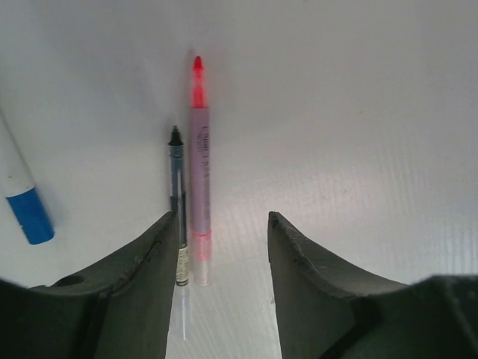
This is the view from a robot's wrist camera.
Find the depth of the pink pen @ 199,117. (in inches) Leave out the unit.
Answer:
6.9
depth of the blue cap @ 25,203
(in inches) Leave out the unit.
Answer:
7.1
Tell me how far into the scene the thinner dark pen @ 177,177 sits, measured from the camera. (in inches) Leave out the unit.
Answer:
7.4
